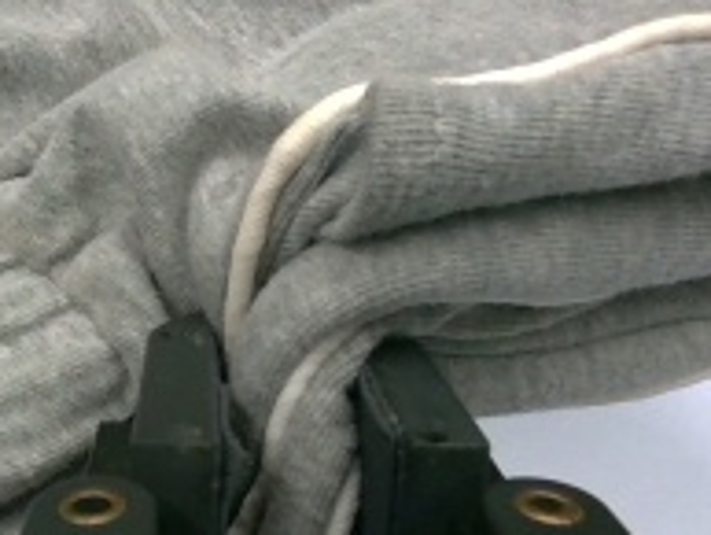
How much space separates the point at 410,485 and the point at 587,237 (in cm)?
3.0

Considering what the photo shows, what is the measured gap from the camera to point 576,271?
3.20 inches

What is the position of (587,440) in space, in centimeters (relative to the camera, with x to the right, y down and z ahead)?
(6.5, 5.0, 24.0)

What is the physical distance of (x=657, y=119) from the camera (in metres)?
0.075

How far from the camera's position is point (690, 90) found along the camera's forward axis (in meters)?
0.077

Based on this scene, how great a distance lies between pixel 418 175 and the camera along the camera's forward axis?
70 mm

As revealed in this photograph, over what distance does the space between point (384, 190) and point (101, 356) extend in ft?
0.136

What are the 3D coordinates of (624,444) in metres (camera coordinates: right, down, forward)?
(0.075, 0.051, 0.242)

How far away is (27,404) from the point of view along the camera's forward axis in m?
0.086

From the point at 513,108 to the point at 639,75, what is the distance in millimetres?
12

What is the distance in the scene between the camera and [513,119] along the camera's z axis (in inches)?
2.77

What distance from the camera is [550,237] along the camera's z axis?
0.079m

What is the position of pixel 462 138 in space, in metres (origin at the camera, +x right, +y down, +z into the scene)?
(0.008, -0.010, 0.069)

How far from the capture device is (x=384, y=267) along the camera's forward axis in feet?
0.244

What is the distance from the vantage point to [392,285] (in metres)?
0.074
